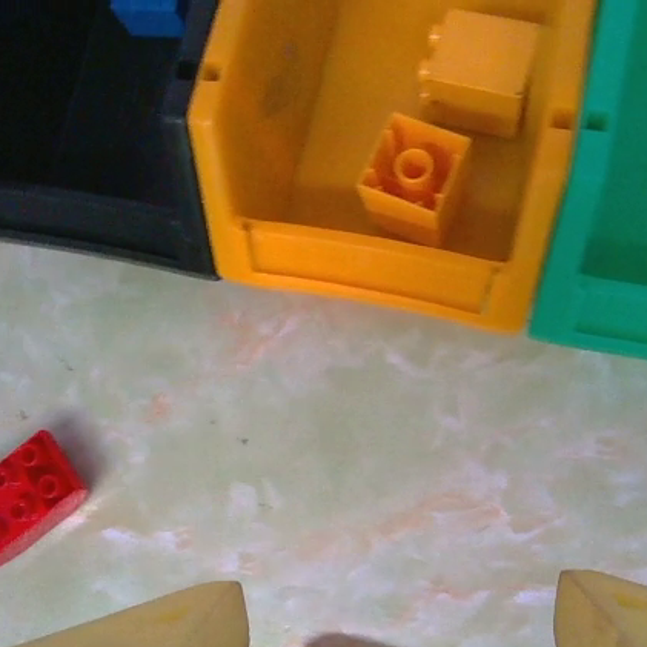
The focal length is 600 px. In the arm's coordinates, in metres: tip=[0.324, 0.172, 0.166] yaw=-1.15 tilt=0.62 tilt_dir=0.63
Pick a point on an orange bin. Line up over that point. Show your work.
Orange bin: at (303, 80)
Going straight down, the gripper lands at: (452, 522)
Offset right in the image: about -0.054 m
Offset up in the image: about 0.184 m
Image right, in the arm's axes = (cos(yaw), sin(yaw)) = (cos(-1.15), sin(-1.15)) = (0.408, -0.913)
Image up, in the arm's axes = (-sin(yaw), cos(yaw)) = (0.913, 0.408)
Move = offset right * image right + offset up * image up = -0.054 * (0.408, -0.913) + 0.184 * (0.913, 0.408) = (0.146, 0.124) m
New position = tip + move = (0.324, 0.172) + (0.146, 0.124) = (0.470, 0.296) m
Length of the move = sqrt(0.146^2 + 0.124^2) = 0.192 m
Lined up before moving (within 0.02 m)? 0.192 >= 0.02, so no
